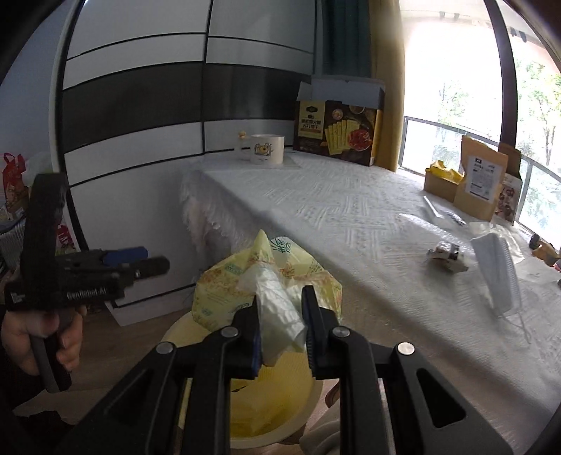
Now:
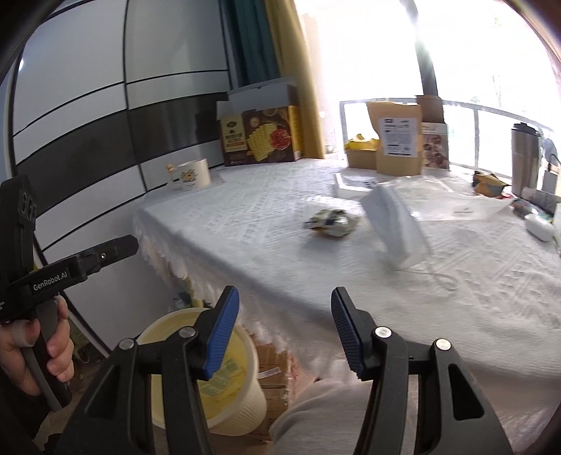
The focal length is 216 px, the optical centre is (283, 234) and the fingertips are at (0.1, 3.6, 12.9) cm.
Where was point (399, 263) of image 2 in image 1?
[503, 312]
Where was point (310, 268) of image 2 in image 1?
[438, 301]
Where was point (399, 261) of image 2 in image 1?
[503, 310]
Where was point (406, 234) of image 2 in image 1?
[512, 288]
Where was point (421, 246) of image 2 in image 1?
[515, 300]
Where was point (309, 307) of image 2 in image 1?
[445, 343]
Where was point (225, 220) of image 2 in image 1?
[322, 215]
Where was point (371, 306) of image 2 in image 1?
[488, 348]
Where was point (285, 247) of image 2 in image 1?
[407, 270]
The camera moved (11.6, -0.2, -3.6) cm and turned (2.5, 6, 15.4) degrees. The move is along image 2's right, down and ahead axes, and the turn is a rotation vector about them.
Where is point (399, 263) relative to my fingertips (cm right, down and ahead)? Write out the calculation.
Same point in image 1: (503, 312)
Lens distortion: too large to triangulate
Estimated depth ≈ 17.5 cm
Right of the camera ≈ 10.6 cm
Down from the camera ≈ 2.6 cm
Offset = (right, down, depth) - fingertips = (10.6, 2.6, 17.5) - (0.1, 3.6, 12.9) = (10.5, -1.0, 4.6) cm
Is that point where the fingertips would close? no
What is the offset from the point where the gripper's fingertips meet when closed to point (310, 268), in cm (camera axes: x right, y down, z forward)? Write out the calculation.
Same point in image 1: (438, 301)
Lens distortion: too large to triangulate
Estimated depth ≈ 20.7 cm
Right of the camera = (x - centre x) * depth / focal length = (310 - 283) * 20.7 / 216 = 2.6 cm
Down from the camera = (y - centre y) * depth / focal length = (268 - 234) * 20.7 / 216 = 3.3 cm
Offset = (right, down, depth) - fingertips = (2.6, 3.3, 20.7) - (0.1, 3.6, 12.9) = (2.5, -0.3, 7.8) cm
Is that point where the fingertips would close? no
